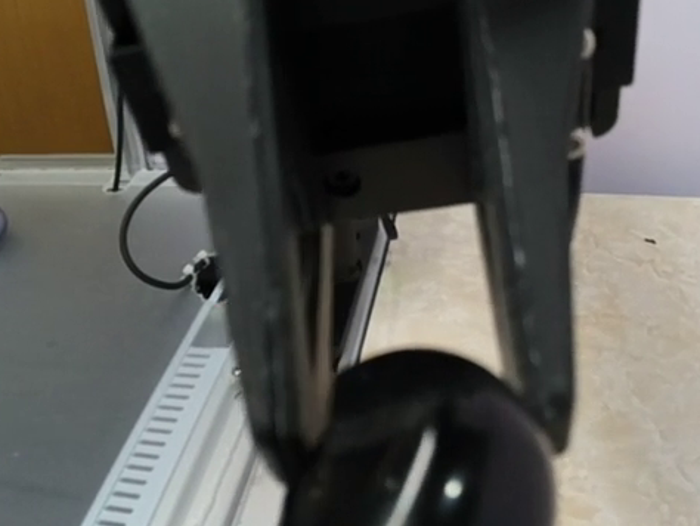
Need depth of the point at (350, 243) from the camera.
Looks like 57.3 cm.
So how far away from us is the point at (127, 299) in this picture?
I'd say 59.3 cm.
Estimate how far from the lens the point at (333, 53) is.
The camera is 13.7 cm from the point at (333, 53).
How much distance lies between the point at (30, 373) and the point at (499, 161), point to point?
Best guess: 50.2 cm.
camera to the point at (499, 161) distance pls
9.2 cm or so.
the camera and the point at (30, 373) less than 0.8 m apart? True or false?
True.
